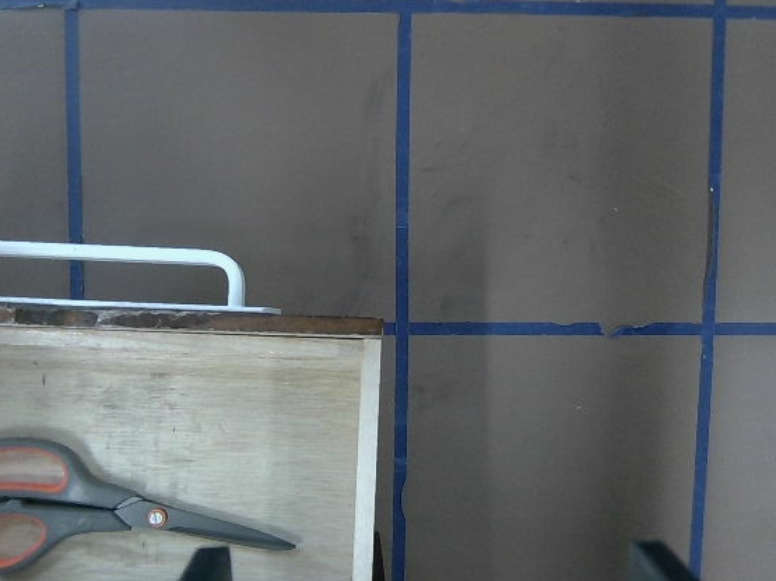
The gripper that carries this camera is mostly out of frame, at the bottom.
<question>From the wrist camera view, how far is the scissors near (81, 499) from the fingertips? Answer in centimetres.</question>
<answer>The scissors near (81, 499) sit 28.1 cm from the gripper's fingertips.</answer>
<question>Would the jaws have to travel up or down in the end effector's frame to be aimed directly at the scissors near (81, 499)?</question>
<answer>For pointing at the scissors near (81, 499), the required vertical shift in gripper coordinates is down.</answer>
